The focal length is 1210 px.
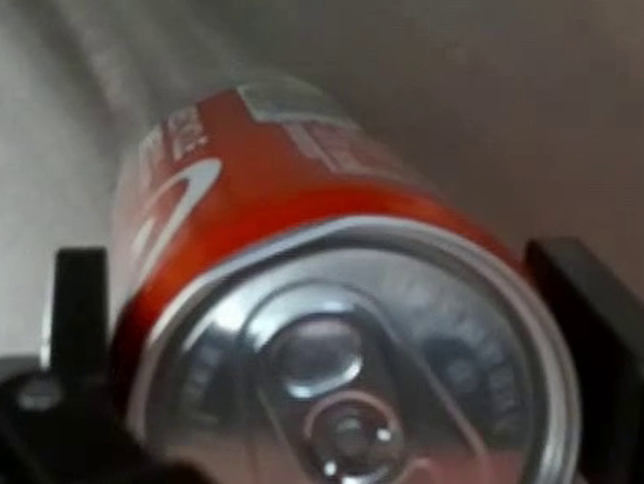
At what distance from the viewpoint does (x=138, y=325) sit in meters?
0.14

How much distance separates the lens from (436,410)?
147 millimetres

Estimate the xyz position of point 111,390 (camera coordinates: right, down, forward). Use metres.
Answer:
(-0.025, 0.018, 0.142)

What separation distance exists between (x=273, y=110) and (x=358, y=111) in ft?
0.09

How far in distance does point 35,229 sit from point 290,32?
5.9 cm

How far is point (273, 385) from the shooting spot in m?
0.14

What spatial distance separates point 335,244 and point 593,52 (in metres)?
0.10

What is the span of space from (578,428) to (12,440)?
68 mm

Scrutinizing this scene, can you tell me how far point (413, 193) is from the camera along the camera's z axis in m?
0.15

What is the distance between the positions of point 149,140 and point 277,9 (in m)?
0.03

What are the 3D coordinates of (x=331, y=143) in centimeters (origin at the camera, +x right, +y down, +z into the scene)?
(0.1, -1.4, 17.7)

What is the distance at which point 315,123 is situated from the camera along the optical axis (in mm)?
190

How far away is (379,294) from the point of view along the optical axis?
0.14m

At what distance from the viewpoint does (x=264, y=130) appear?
0.19 metres

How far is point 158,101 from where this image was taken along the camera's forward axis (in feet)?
0.72

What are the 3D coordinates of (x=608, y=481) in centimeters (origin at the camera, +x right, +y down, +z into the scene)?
(3.2, 2.7, 15.0)

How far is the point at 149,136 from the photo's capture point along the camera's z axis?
215mm

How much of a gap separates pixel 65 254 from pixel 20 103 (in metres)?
0.07
